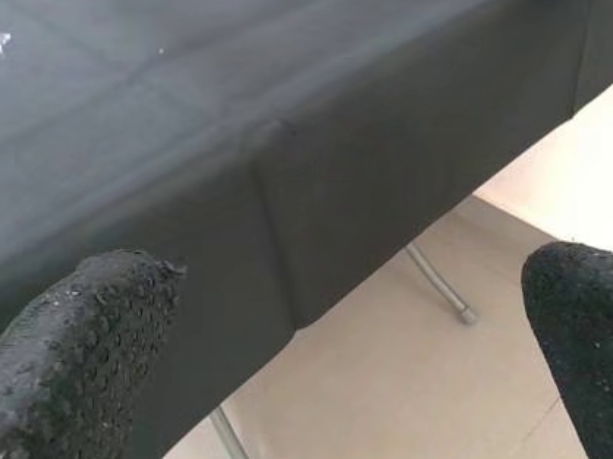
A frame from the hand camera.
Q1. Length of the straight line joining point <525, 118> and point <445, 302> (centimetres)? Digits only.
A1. 62.5

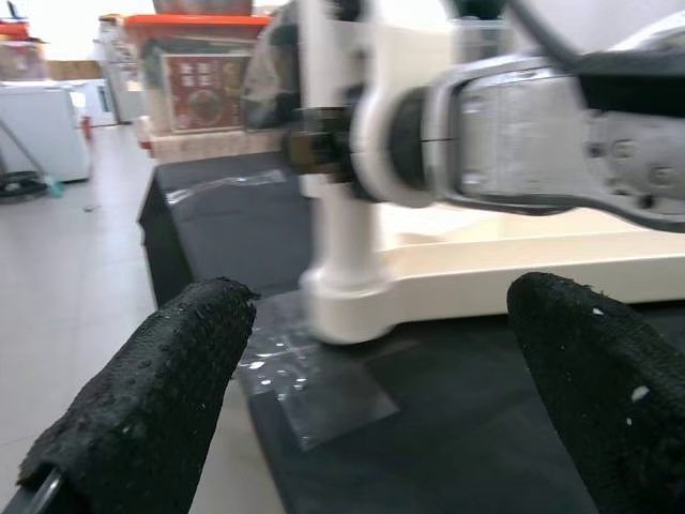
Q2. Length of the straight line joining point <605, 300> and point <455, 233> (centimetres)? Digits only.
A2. 30.4

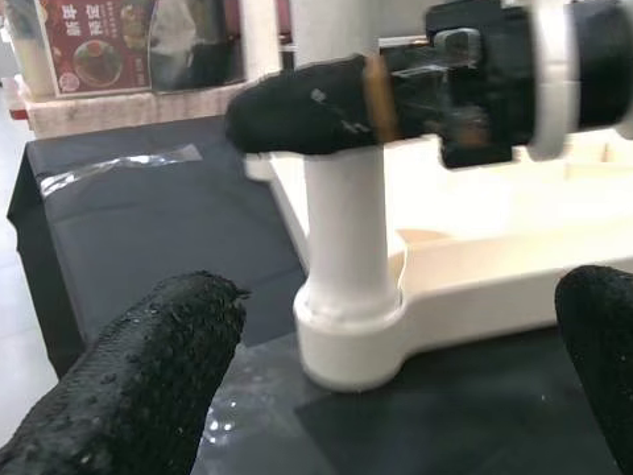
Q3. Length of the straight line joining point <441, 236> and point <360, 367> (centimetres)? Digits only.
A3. 16.7

